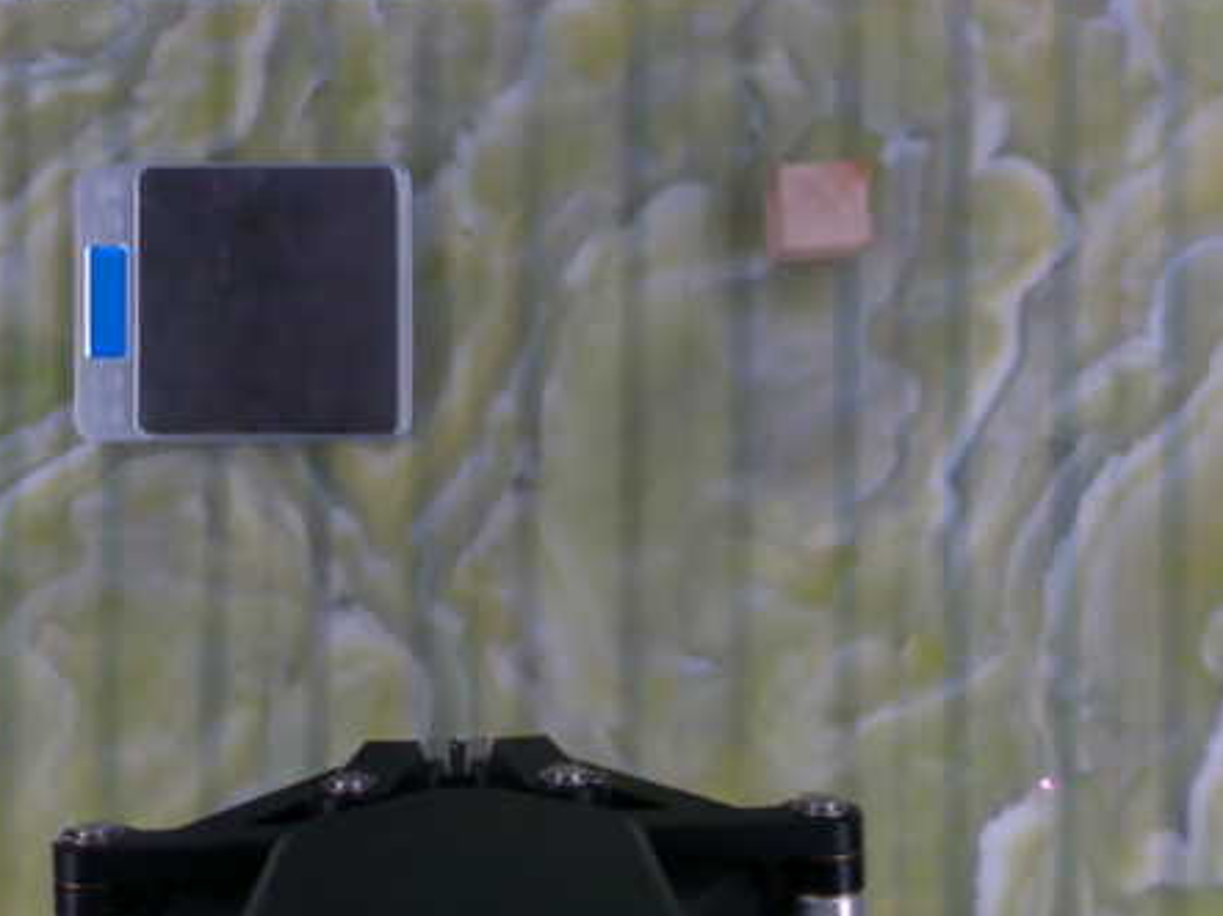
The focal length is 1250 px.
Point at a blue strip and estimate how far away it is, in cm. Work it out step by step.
Pixel: (109, 258)
Endpoints: (109, 247), (109, 358)
Size in pixels = 358 - 247 = 111 px
True size ≈ 4.2 cm
Distance from the camera = focal length * true size / size in pixels = 1250 * 4.2 / 111 = 47.3 cm
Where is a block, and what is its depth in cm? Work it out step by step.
Pixel: (817, 197)
Endpoints: (768, 215), (867, 208)
Size in pixels = sqrt((867 - 768)^2 + (215 - 208)^2) = 99 px
True size ≈ 3.5 cm
Distance from the camera = focal length * true size / size in pixels = 1250 * 3.5 / 99 = 44.2 cm
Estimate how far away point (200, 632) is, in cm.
48.5
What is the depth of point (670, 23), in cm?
48.0
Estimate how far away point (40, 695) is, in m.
0.49
